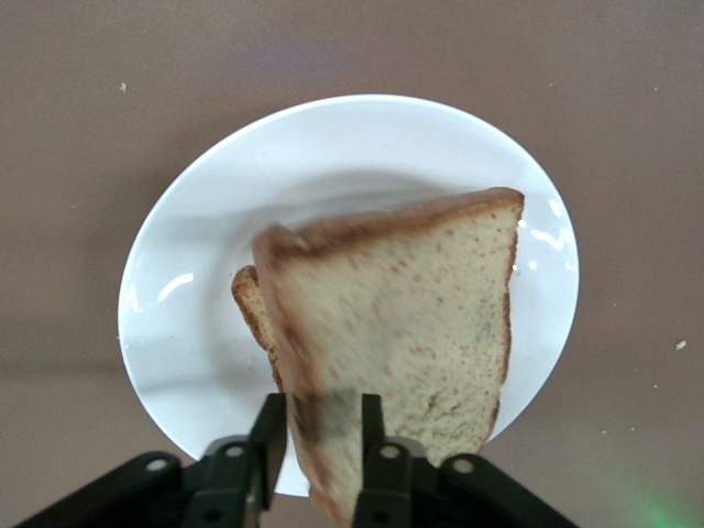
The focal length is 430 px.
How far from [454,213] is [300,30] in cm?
10.2

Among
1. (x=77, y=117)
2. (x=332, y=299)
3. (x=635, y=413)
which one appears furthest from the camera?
(x=635, y=413)

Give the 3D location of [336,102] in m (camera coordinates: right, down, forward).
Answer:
(-0.007, -0.062, 0.163)

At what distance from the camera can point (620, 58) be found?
0.21 m

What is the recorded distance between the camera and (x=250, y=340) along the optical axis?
228 millimetres

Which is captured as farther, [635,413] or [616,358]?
[635,413]

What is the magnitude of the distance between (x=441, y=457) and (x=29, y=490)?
0.25 metres

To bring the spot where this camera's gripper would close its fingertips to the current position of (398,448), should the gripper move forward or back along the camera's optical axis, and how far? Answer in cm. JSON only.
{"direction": "back", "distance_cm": 4.5}

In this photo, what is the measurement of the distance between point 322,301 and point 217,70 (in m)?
0.11

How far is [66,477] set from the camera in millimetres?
255

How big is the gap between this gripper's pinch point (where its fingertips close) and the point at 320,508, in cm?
5.0

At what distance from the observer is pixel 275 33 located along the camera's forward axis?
179 mm

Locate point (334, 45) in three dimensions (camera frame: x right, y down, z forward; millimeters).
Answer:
(-9, -96, 184)

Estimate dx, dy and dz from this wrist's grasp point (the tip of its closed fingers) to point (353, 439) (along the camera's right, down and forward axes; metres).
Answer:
(0.010, 0.009, 0.005)

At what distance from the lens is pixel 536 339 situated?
0.23 meters

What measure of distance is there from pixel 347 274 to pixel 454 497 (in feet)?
0.26

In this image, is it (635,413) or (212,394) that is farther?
(635,413)

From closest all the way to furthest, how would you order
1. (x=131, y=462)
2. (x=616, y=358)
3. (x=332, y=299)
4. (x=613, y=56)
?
1. (x=131, y=462)
2. (x=332, y=299)
3. (x=613, y=56)
4. (x=616, y=358)

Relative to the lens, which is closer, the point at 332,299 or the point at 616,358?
the point at 332,299

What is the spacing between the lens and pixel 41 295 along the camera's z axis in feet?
0.68

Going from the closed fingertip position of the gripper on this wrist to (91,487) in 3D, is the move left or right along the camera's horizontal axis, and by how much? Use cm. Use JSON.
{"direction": "left", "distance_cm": 5.3}

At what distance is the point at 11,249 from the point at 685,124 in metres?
0.35

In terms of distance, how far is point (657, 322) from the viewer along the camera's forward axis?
286 millimetres

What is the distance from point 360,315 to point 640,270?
0.676 feet

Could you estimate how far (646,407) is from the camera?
0.32 metres

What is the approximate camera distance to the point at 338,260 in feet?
0.50

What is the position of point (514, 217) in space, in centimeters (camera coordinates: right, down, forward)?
(6.6, -2.0, 17.7)
